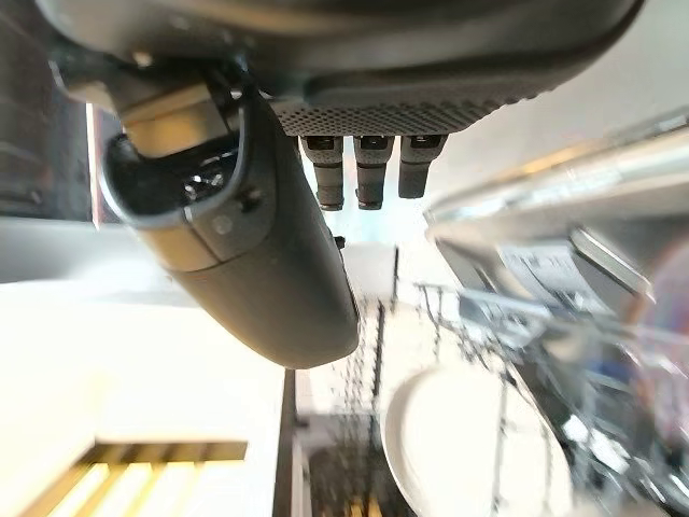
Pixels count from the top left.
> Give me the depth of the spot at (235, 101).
53 mm
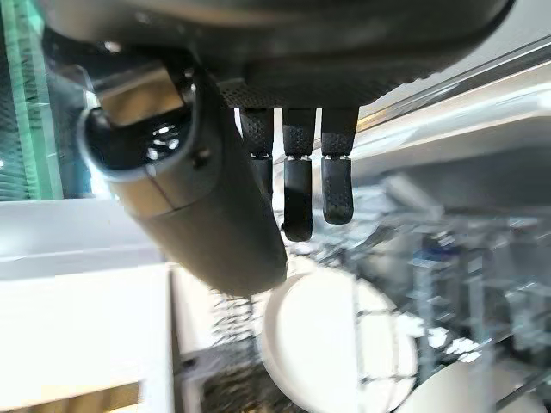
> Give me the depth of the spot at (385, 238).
347 mm
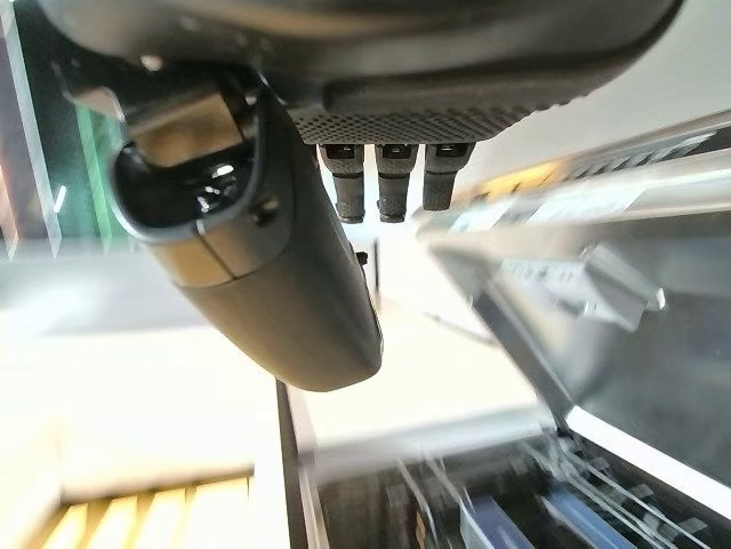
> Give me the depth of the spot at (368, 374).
94 mm
